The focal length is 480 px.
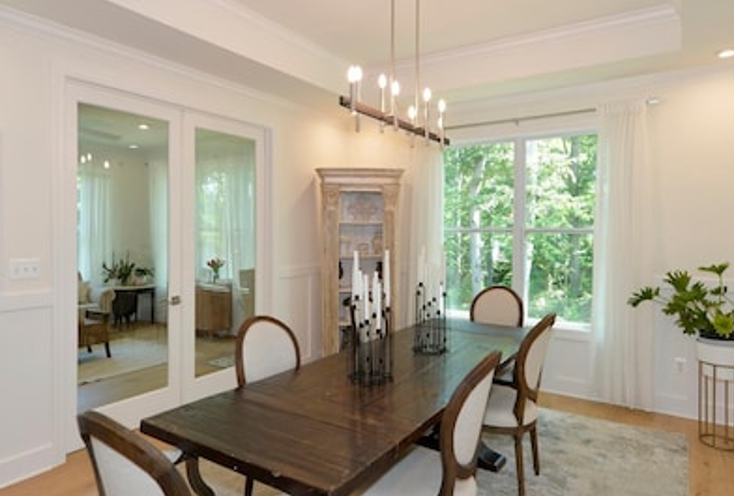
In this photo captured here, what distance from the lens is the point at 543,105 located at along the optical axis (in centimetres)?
425

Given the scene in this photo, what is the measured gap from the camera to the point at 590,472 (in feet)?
9.27

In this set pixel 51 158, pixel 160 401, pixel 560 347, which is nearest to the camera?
pixel 51 158

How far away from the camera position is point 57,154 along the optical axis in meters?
2.90

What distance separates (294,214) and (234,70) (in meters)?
1.44

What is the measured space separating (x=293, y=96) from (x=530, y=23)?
2.03 metres

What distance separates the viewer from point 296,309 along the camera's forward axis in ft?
15.0

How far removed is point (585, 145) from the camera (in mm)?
4204

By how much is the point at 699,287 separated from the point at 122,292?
4.09 metres

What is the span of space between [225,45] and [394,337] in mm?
2245

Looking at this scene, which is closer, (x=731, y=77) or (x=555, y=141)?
(x=731, y=77)

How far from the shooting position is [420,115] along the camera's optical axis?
14.4 feet

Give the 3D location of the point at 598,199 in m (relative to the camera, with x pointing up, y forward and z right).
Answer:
(0.40, 3.98, 1.92)

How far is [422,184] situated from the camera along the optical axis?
15.5 ft

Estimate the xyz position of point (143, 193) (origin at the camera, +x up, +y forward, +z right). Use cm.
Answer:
(39, 348, -162)

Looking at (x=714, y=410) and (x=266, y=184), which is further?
(x=266, y=184)

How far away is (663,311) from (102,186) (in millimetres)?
4076

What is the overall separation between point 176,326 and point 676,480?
3.45 metres

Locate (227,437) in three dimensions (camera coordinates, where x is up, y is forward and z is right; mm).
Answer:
(-654, 1642, -481)

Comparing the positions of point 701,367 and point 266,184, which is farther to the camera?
point 266,184

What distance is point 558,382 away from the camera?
167 inches

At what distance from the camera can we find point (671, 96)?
3.77 meters

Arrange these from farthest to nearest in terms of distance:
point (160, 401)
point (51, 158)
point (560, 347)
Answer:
point (560, 347) → point (160, 401) → point (51, 158)
